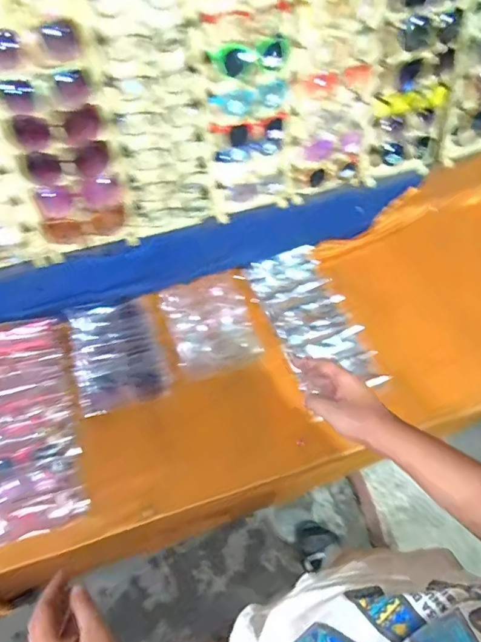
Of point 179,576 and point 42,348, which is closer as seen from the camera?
point 42,348

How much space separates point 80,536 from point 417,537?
0.948 metres

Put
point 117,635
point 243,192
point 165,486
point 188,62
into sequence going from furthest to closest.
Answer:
point 117,635
point 243,192
point 165,486
point 188,62

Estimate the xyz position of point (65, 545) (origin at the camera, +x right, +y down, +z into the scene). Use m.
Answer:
(-0.274, 0.351, 0.715)

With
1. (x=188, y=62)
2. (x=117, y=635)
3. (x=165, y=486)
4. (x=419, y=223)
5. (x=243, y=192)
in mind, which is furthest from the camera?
(x=117, y=635)

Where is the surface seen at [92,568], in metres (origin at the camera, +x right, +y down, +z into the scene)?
(-0.415, 0.693, 1.281)

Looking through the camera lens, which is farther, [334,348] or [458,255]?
[458,255]

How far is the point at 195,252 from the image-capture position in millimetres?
946

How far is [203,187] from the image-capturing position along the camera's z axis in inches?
33.91

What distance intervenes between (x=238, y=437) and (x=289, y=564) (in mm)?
714

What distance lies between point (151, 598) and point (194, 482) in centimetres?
71.3

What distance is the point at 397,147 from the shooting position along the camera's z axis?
91.8 centimetres

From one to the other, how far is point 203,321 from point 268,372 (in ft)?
0.541

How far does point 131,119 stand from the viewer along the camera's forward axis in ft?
2.427

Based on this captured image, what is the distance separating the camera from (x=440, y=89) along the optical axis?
0.864 meters

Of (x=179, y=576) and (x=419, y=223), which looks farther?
(x=179, y=576)

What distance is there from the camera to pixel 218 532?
1350 mm

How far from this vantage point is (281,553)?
4.403ft

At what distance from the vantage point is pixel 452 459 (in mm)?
494

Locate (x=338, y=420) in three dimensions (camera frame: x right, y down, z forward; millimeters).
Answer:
(118, 120, 551)

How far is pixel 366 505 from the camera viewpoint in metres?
1.407

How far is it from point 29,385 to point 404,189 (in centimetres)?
84.8

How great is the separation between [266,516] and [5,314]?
3.099 feet
